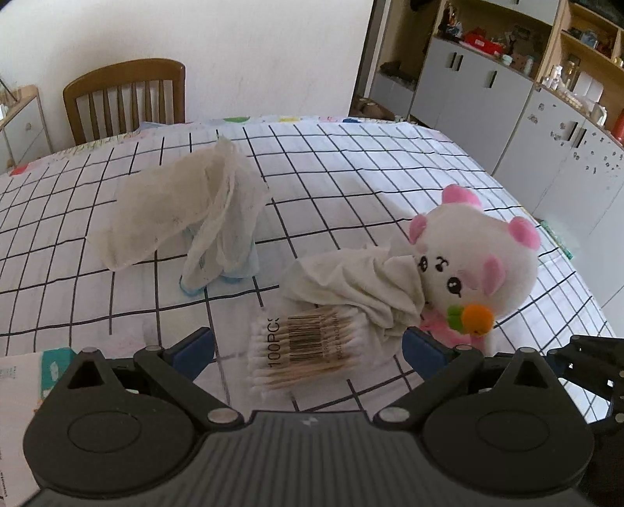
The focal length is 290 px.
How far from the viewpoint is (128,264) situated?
0.201 meters

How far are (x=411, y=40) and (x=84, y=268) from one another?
10.125ft

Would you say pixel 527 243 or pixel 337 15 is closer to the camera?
pixel 527 243

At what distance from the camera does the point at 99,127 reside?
752 millimetres

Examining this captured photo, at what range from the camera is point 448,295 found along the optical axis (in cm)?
18.8

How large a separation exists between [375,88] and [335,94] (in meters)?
1.876

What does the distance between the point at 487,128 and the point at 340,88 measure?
4.161 ft

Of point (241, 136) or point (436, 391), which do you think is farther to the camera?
point (241, 136)

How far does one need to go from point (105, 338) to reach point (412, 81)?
280.7cm

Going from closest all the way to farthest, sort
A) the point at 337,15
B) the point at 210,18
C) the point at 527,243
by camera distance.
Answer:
1. the point at 527,243
2. the point at 210,18
3. the point at 337,15

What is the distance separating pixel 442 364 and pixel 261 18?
1.128 metres

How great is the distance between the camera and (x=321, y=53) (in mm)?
947

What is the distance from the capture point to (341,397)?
0.167m

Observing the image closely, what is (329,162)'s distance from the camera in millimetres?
347

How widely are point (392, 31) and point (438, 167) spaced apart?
2830mm

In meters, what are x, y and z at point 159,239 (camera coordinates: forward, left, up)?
(0.206, 0.116, 0.016)

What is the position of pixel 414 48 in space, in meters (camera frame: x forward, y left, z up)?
(2.107, -1.002, 2.009)

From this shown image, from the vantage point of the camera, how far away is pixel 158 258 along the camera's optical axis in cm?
21.7

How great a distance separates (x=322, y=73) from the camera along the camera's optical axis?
102.1cm

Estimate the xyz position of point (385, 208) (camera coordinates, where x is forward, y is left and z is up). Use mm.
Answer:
(304, -82, 56)

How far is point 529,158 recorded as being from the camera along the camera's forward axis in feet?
4.638

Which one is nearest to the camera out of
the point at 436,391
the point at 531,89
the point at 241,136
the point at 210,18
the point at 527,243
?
the point at 436,391
